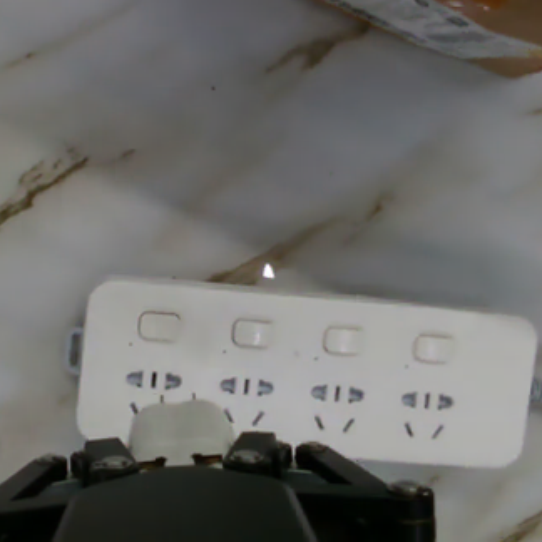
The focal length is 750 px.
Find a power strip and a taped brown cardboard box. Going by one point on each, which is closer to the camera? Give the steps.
Power strip: pixel (392, 380), depth: about 34.5 cm
Taped brown cardboard box: pixel (522, 5), depth: about 24.2 cm
Depths: 24.2 < 34.5
Closer to the camera: taped brown cardboard box
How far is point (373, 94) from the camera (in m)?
0.36
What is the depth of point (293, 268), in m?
0.37
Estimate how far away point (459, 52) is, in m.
0.34
